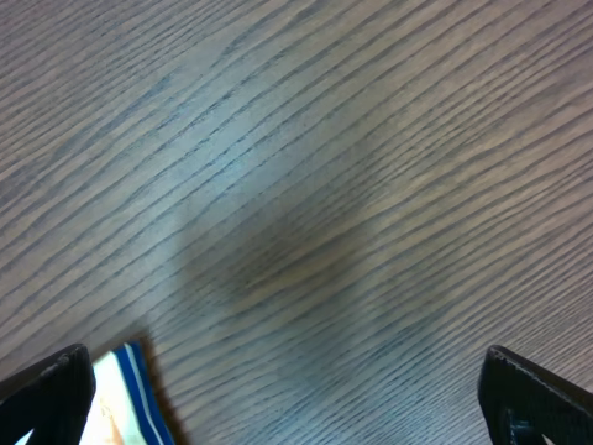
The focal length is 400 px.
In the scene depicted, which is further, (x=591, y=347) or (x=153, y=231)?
(x=591, y=347)

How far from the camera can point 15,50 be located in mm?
204

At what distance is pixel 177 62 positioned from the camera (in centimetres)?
21.1

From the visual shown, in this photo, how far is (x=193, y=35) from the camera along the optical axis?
211 mm

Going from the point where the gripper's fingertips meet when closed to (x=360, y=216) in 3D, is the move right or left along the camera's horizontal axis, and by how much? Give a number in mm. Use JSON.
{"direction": "right", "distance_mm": 38}

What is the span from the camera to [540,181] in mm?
232

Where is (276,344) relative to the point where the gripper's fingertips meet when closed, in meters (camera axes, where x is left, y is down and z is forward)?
(0.008, 0.034, 0.130)

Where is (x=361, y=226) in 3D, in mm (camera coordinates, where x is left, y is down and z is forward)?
(-36, 2, 225)

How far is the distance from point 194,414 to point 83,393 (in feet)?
0.495

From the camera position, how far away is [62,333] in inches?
8.44

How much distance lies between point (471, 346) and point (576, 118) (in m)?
0.144

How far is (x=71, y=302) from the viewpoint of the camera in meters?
0.214

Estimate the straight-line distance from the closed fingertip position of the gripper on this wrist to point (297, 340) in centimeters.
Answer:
13.5

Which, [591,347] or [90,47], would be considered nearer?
[90,47]

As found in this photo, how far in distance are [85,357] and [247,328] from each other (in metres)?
0.135

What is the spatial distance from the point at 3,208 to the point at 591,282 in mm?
334

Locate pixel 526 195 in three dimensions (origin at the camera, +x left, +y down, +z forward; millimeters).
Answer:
(-132, -15, 232)

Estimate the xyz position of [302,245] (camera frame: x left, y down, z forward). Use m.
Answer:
(-0.003, 0.013, 0.222)

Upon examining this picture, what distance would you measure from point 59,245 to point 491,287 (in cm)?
24.2

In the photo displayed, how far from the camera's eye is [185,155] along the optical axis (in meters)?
0.214

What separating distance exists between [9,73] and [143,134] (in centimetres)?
7.7

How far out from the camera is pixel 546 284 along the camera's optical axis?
236 mm

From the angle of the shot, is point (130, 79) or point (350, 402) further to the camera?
point (350, 402)

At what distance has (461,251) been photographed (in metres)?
0.230

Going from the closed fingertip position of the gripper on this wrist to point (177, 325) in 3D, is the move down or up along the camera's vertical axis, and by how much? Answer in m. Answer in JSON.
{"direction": "down", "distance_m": 0.023}
